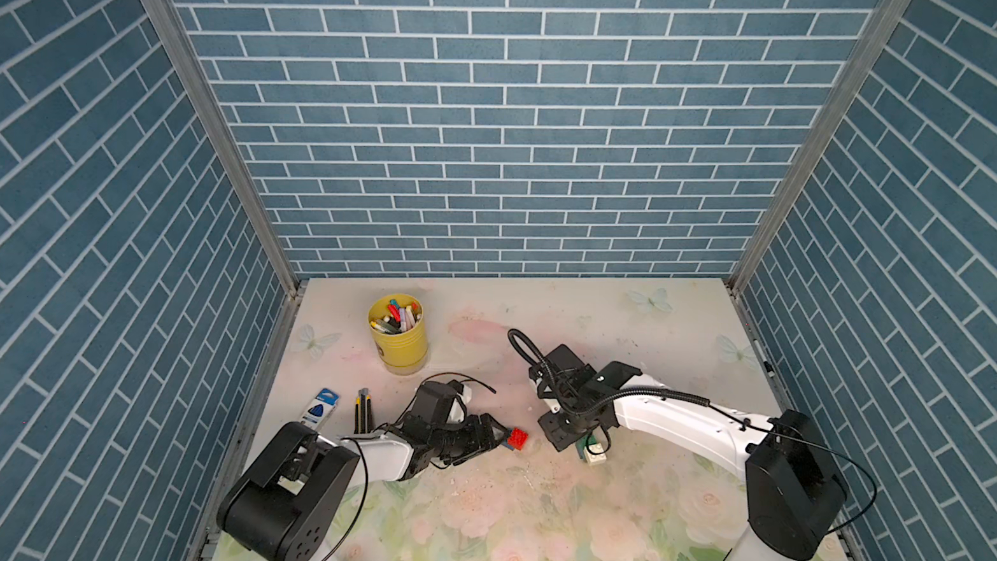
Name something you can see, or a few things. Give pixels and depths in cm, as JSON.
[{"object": "yellow pen cup", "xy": [398, 323], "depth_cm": 101.0}]
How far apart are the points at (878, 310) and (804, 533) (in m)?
0.559
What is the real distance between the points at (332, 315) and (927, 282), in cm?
117.4
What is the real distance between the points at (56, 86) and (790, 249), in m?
1.323
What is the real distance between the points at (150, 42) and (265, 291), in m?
0.544
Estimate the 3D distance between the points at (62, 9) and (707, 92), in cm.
100.9
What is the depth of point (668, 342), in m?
1.128
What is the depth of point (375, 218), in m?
1.114
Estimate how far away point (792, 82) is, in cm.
88.0
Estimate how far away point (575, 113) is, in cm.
92.1
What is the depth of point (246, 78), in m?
0.867
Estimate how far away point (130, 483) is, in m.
0.720
